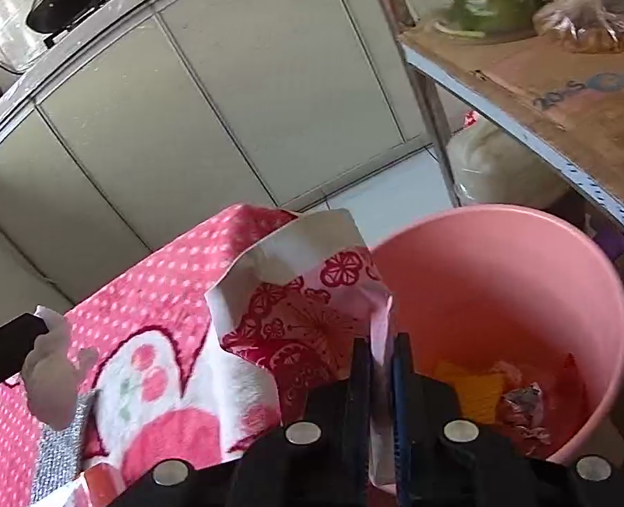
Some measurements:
Input: camera distance: the red-patterned paper bag near <301, 309> less than the crumpled white tissue near <53, 371>?
a: Yes b: No
Output: a
Input: Along the viewing direction, how far away is the pink bin near <587, 281>?
a: 0.260 metres b: 0.497 metres
Output: a
Input: Depth check: is the spot at <479, 40> in front of the spot at <273, 309> from the camera's point of view?
a: No b: Yes
Output: a
Input: How far into the scene is the spot at <530, 117>, counting from the camera?
a: 0.088 metres b: 0.277 metres c: 0.156 metres
Output: b
